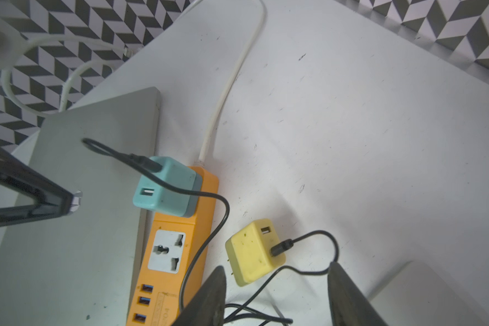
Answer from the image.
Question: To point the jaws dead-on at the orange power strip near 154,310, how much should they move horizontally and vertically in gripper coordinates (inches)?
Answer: left: 3.5 inches; down: 3.4 inches

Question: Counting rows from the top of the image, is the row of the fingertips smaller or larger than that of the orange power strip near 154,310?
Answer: smaller

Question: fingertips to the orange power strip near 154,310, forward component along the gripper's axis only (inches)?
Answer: 1.1 inches

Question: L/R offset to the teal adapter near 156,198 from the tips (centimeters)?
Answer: left: 8.0 centimeters

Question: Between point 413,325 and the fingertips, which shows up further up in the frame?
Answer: the fingertips

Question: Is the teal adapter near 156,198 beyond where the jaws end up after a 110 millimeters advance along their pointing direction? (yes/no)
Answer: no

